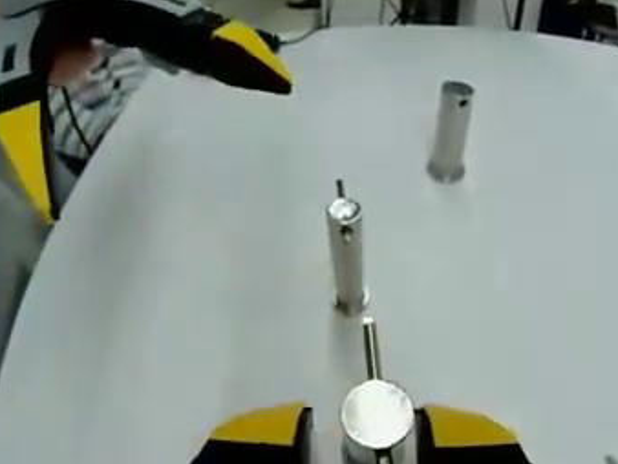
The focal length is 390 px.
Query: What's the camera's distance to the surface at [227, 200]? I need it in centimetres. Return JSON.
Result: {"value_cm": 25.4}
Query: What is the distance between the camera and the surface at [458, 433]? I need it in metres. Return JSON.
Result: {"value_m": 0.083}
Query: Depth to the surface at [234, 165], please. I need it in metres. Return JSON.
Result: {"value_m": 0.279}
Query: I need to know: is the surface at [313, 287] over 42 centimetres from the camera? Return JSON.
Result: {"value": false}
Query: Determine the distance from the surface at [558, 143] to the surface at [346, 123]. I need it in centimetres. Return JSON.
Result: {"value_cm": 17.9}
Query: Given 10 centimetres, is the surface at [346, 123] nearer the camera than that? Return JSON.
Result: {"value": false}
